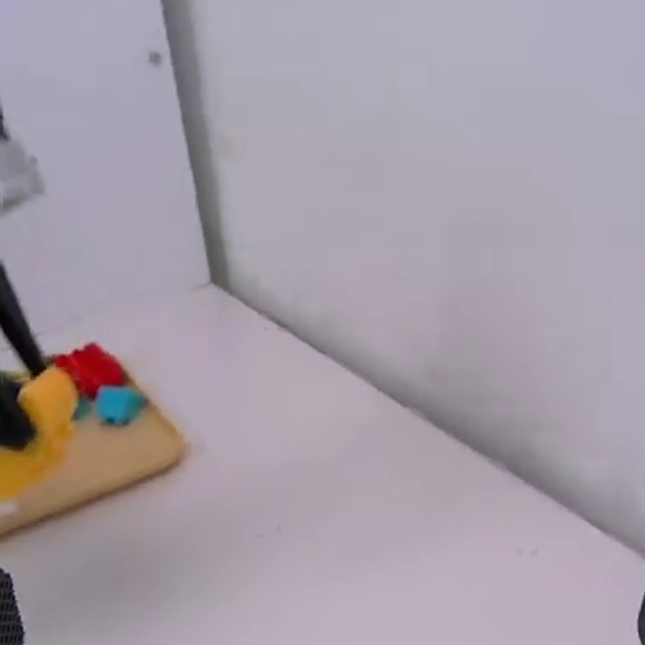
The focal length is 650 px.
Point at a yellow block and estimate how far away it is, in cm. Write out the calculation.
Location: (47, 396)
Opposite edges: (4, 498), (65, 375)
Span in the image = sqrt((65 - 4)^2 + (498 - 375)^2) = 137 px
Physical span: about 6.6 cm
Distance from the camera = focal length * physical span / span in the image = 650 * 6.6 / 137 = 31.3 cm
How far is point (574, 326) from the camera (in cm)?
44.3
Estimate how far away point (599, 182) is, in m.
0.392
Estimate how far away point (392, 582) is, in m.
0.420
